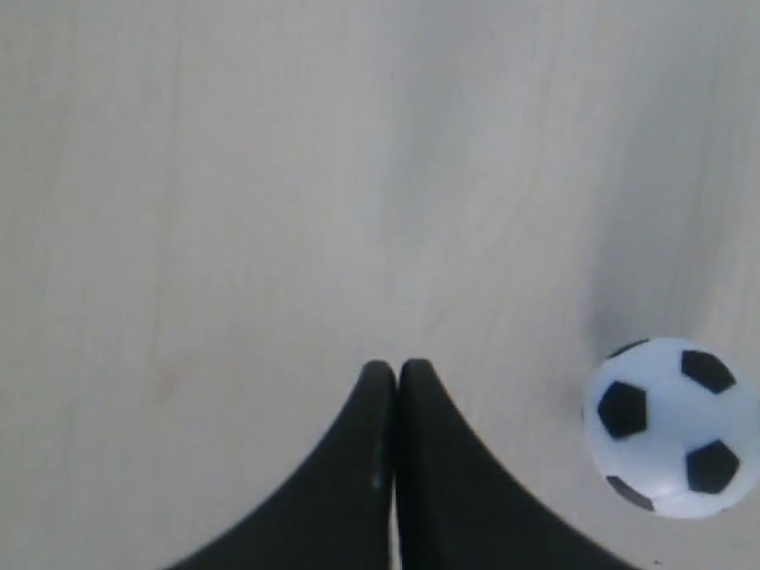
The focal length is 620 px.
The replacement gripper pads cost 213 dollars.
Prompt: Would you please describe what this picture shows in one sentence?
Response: A black and white soccer ball rests on a pale surface at the lower right, with two dark gripper fingers reaching in from the bottom edge.

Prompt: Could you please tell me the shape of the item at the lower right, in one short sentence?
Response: It is round, like a sphere.

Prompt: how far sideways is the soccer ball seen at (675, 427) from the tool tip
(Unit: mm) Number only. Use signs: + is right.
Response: 47

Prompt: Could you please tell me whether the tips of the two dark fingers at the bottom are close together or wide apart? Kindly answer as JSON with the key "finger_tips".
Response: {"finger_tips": "close together"}

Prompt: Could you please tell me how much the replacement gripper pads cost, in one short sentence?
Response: The replacement gripper pads cost 213 dollars.

